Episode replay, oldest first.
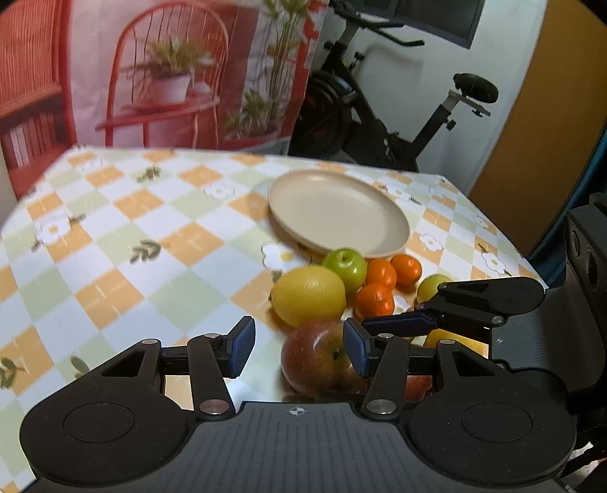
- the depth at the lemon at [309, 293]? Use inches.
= 8.6
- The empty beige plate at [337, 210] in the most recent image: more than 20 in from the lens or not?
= No.
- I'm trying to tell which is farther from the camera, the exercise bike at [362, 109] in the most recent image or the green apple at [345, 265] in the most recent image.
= exercise bike
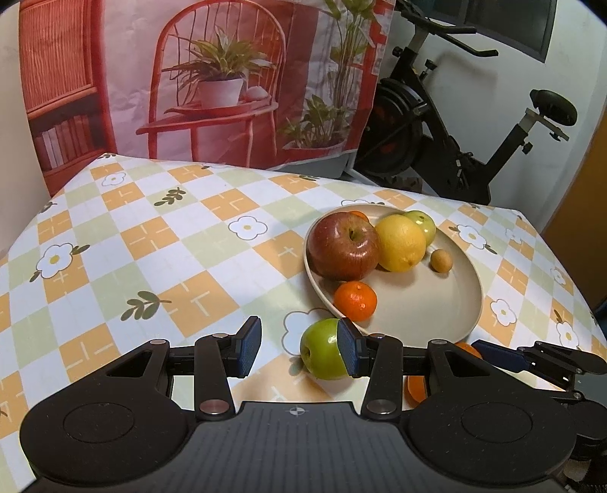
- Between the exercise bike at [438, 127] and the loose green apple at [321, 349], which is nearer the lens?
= loose green apple
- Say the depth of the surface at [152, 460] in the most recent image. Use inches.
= 1.5
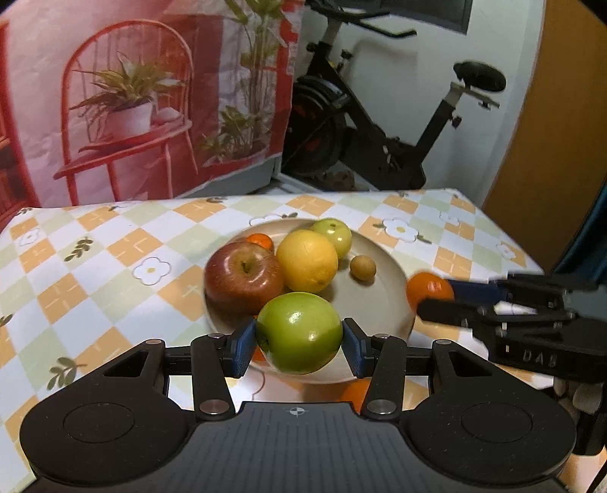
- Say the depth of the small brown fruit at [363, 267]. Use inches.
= 11.2
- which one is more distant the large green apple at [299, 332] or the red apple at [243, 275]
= red apple
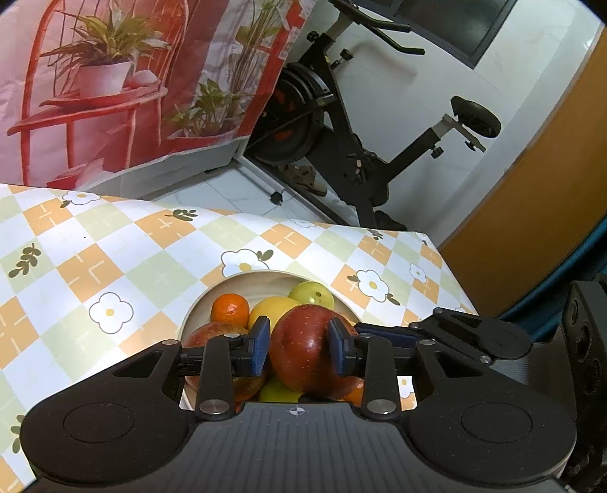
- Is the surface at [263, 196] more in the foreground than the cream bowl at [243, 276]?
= No.
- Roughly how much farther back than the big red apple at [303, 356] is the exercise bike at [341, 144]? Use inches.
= 36.4
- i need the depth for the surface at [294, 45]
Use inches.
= 38.6
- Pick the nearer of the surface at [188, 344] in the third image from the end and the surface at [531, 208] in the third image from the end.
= surface at [188, 344] in the third image from the end
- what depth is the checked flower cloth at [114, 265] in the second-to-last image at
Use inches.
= 10.7
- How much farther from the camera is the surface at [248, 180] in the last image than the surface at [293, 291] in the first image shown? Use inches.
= 42.1
